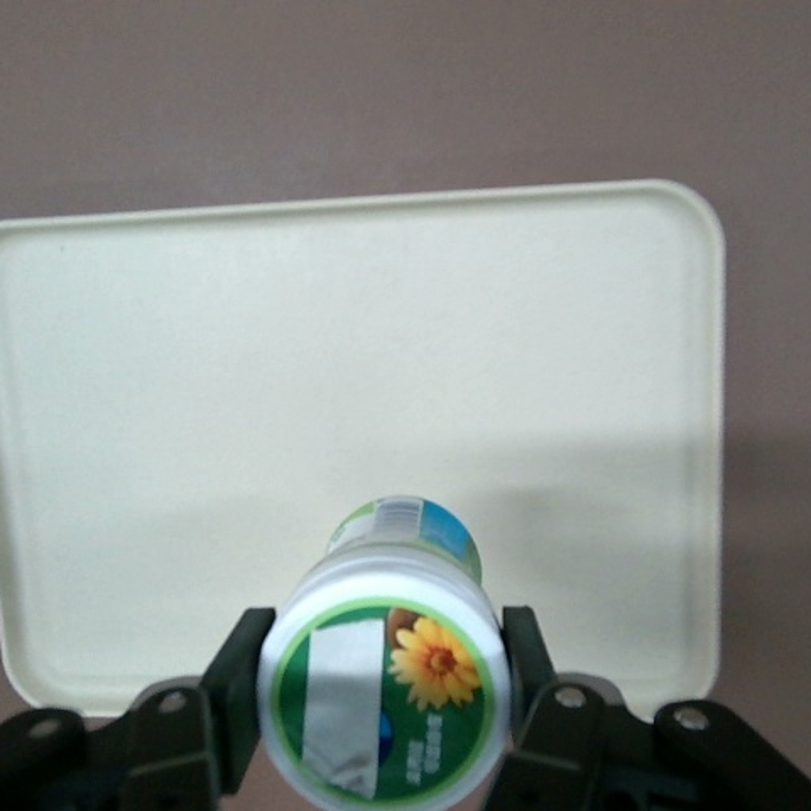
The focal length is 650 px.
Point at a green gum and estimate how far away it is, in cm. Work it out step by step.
Location: (386, 678)
Edges: (259, 667), (503, 646)
Size in pixels = sqrt((503 - 259)^2 + (667 - 646)^2) = 245 px
True size ≈ 4.9 cm
Distance from the camera = focal length * true size / size in pixels = 650 * 4.9 / 245 = 13.0 cm
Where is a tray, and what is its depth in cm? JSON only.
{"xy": [188, 389], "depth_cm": 33.8}
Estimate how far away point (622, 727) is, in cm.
10.4
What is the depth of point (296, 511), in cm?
34.1
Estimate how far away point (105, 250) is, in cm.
33.3
